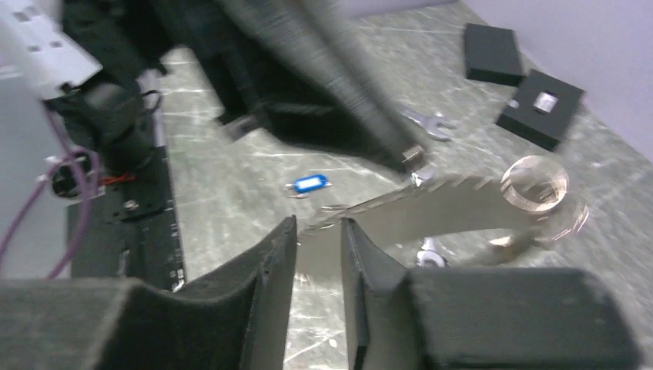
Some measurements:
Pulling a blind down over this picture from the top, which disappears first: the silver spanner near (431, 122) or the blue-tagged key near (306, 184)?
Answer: The silver spanner.
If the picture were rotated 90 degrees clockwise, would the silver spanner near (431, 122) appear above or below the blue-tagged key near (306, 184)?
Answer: Below.
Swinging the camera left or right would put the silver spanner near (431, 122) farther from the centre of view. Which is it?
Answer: Left.
